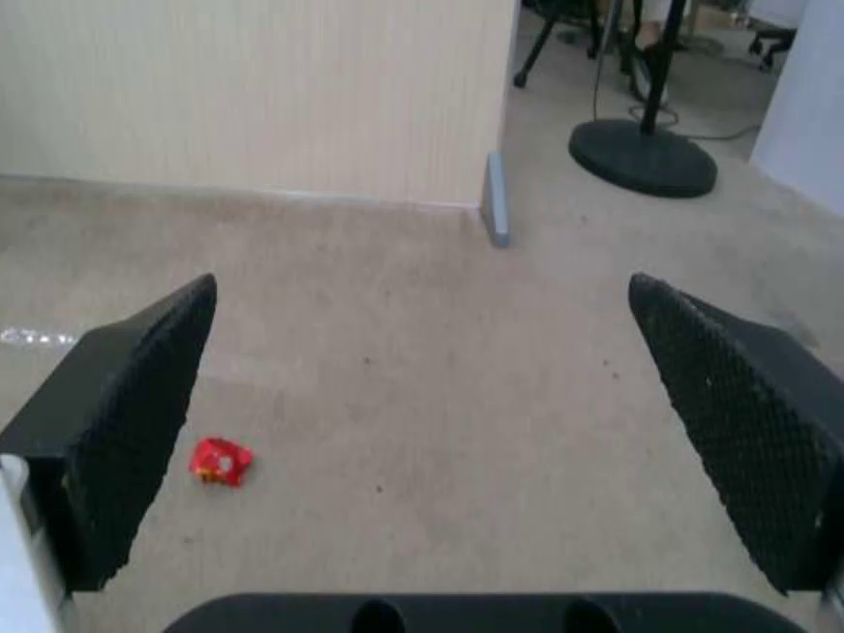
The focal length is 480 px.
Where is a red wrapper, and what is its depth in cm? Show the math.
Pixel: (221, 460)
Edges: (192, 453), (247, 471)
Span in pixels = sqrt((247 - 192)^2 + (471 - 453)^2) = 58 px
True span ≈ 6.6 cm
Depth = focal length * true span / span in pixels = 480 * 6.6 / 58 = 54.6 cm
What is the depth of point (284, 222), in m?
1.014
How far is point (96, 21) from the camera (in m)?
0.962
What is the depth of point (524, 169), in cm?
128.1
